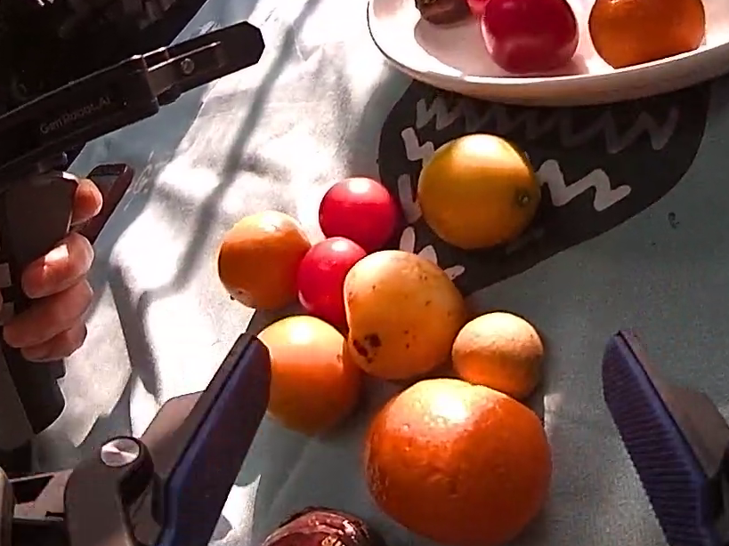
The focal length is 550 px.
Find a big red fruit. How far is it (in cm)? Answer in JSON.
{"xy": [529, 26], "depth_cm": 20.1}
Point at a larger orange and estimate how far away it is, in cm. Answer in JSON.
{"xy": [646, 15], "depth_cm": 17.1}
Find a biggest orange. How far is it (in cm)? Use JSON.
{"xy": [459, 461], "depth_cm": 10.5}
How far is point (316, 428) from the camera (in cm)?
15.6
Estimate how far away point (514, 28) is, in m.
0.203
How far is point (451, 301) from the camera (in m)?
0.160
